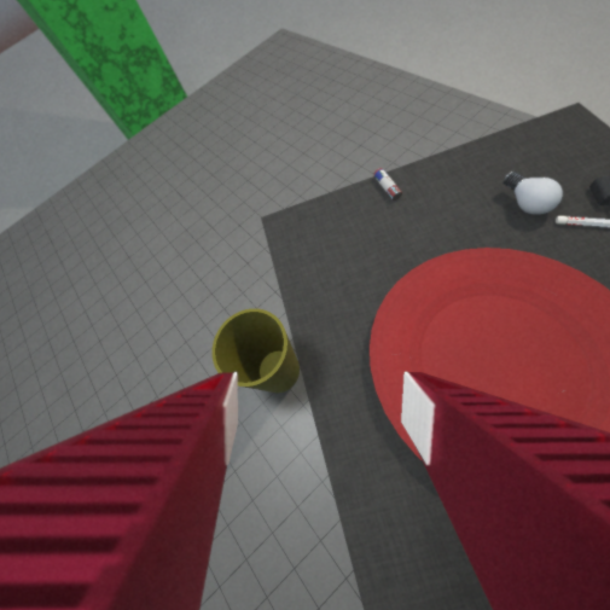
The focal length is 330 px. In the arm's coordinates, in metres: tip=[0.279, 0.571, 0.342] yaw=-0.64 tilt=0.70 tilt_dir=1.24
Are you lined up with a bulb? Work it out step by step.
Bulb: pixel (534, 192)
Going straight down, the gripper lands at: (361, 437)
Offset right in the picture ≈ 0.206 m
Offset up in the picture ≈ 0.229 m
Picture right, in the arm's axes = (cos(yaw), sin(yaw)) = (cos(-0.64), sin(-0.64)) = (0.802, -0.597)
Picture up, in the arm's axes = (-sin(yaw), cos(yaw)) = (0.597, 0.802)
Move = offset right * picture right + offset up * picture up = 0.206 * (0.802, -0.597) + 0.229 * (0.597, 0.802) = (0.302, 0.061) m
Goal = tip + move = (0.279, 0.571) + (0.302, 0.061) = (0.581, 0.632) m
Length of the move = sqrt(0.302^2 + 0.061^2) = 0.308 m
Lined up (within 0.02 m)? 0.308 >= 0.02, so no
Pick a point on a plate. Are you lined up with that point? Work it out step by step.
Plate: pixel (504, 335)
Going straight down, the gripper lands at: (361, 437)
Offset right in the picture ≈ 0.145 m
Offset up in the picture ≈ 0.088 m
Picture right, in the arm's axes = (cos(yaw), sin(yaw)) = (cos(-0.64), sin(-0.64)) = (0.802, -0.597)
Picture up, in the arm's axes = (-sin(yaw), cos(yaw)) = (0.597, 0.802)
Move = offset right * picture right + offset up * picture up = 0.145 * (0.802, -0.597) + 0.088 * (0.597, 0.802) = (0.169, -0.016) m
Goal = tip + move = (0.279, 0.571) + (0.169, -0.016) = (0.448, 0.555) m
Length of the move = sqrt(0.169^2 + (-0.016)^2) = 0.170 m
Lined up (within 0.02 m)? 0.170 >= 0.02, so no
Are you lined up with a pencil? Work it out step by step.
Pencil: pixel (590, 222)
Going straight down, the gripper lands at: (361, 437)
Offset right in the picture ≈ 0.259 m
Offset up in the picture ≈ 0.200 m
Picture right, in the arm's axes = (cos(yaw), sin(yaw)) = (cos(-0.64), sin(-0.64)) = (0.802, -0.597)
Picture up, in the arm's axes = (-sin(yaw), cos(yaw)) = (0.597, 0.802)
Move = offset right * picture right + offset up * picture up = 0.259 * (0.802, -0.597) + 0.200 * (0.597, 0.802) = (0.327, 0.006) m
Goal = tip + move = (0.279, 0.571) + (0.327, 0.006) = (0.606, 0.577) m
Length of the move = sqrt(0.327^2 + 0.006^2) = 0.327 m
Lined up (within 0.02 m)? 0.327 >= 0.02, so no
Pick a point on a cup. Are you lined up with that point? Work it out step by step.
Cup: pixel (256, 352)
Going straight down, the gripper lands at: (361, 437)
Offset right in the picture ≈ -0.099 m
Offset up in the picture ≈ 0.082 m
Picture right, in the arm's axes = (cos(yaw), sin(yaw)) = (cos(-0.64), sin(-0.64)) = (0.802, -0.597)
Picture up, in the arm's axes = (-sin(yaw), cos(yaw)) = (0.597, 0.802)
Move = offset right * picture right + offset up * picture up = -0.099 * (0.802, -0.597) + 0.082 * (0.597, 0.802) = (-0.030, 0.125) m
Goal = tip + move = (0.279, 0.571) + (-0.030, 0.125) = (0.249, 0.696) m
Length of the move = sqrt((-0.030)^2 + 0.125^2) = 0.129 m
Lined up (within 0.02 m)? 0.129 >= 0.02, so no
